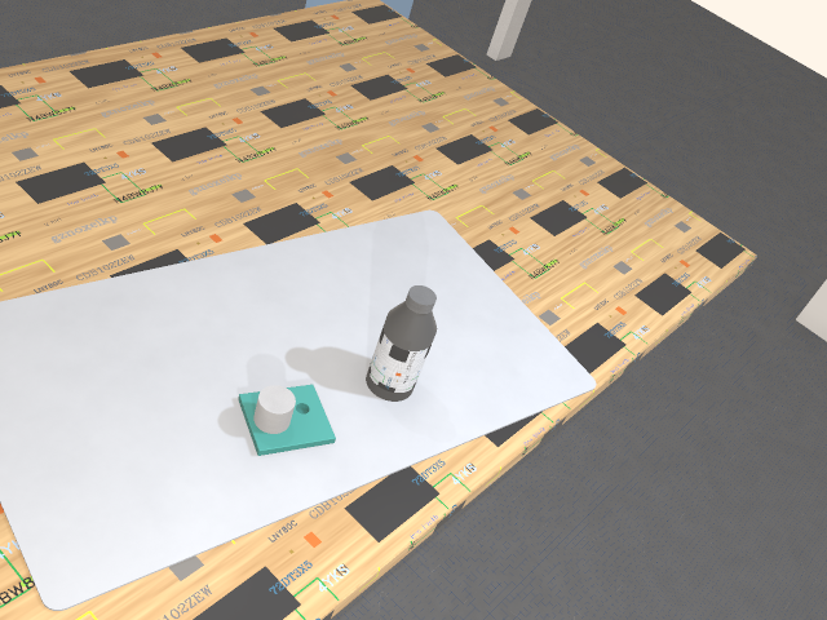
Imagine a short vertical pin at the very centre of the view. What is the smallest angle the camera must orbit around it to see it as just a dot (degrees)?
about 49°

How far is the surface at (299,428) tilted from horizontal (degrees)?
about 0°

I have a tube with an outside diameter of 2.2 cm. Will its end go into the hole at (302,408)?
no

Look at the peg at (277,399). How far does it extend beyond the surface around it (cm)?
about 3.2 cm

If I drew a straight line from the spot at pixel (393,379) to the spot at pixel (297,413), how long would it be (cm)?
about 11.1 cm

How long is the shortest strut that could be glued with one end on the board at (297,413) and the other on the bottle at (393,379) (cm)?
about 6.4 cm

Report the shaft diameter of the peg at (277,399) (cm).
about 3.7 cm

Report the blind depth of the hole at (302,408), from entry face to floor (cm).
about 0.8 cm

